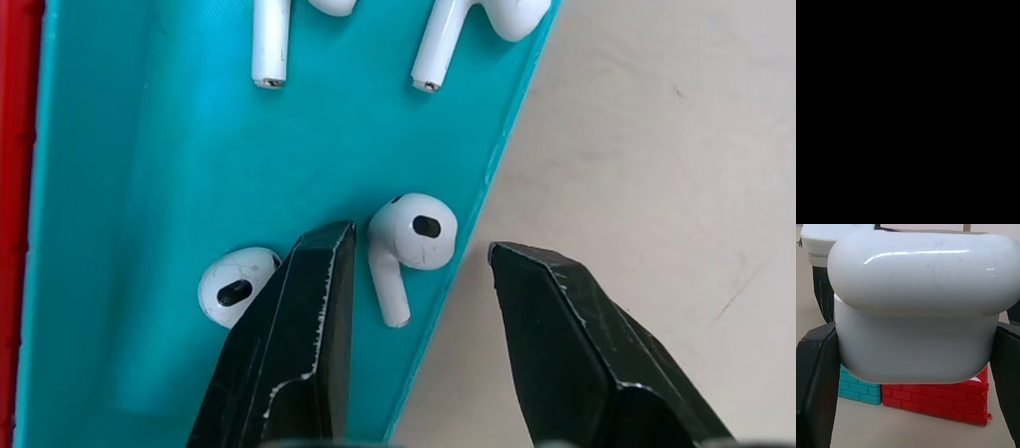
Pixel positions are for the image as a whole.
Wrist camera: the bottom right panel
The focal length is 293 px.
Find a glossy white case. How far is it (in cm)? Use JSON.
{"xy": [926, 296], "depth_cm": 7.0}
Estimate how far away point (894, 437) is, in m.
0.18
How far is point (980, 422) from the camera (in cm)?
18.7
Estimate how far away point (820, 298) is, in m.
0.26
